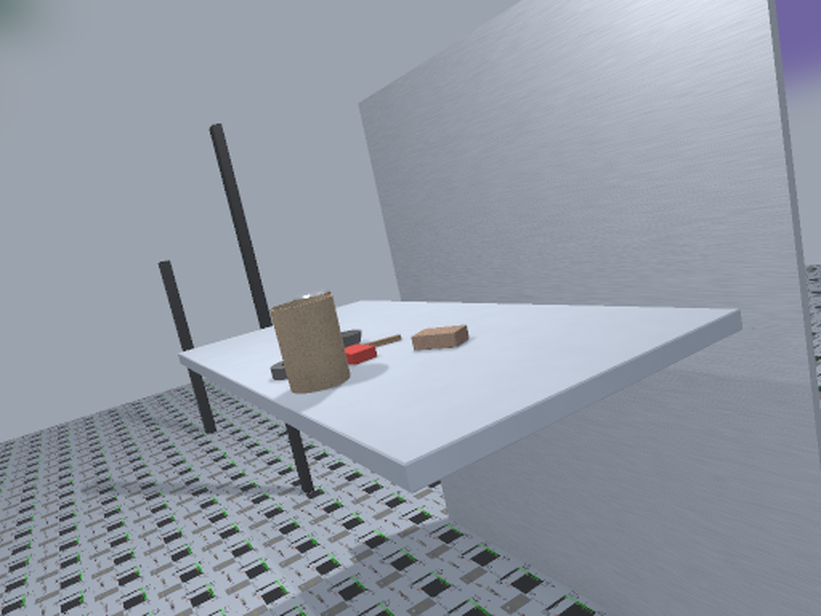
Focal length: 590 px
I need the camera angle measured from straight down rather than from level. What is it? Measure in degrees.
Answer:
81 degrees.
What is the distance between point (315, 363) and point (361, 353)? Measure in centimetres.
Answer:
14 centimeters.
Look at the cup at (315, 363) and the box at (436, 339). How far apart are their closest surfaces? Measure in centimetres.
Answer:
12 centimeters.
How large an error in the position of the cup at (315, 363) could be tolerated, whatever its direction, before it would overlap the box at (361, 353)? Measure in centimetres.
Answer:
4 centimeters.
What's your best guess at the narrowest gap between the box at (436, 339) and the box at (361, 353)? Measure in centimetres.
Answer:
6 centimeters.
